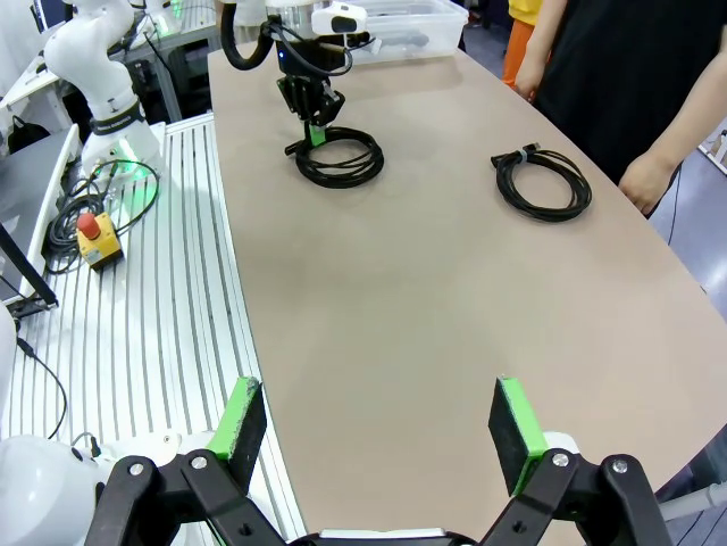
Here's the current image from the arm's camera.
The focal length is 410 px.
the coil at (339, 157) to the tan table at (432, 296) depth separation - 149 millimeters.
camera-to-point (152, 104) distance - 2058 millimeters.
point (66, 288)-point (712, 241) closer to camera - Point (66, 288).
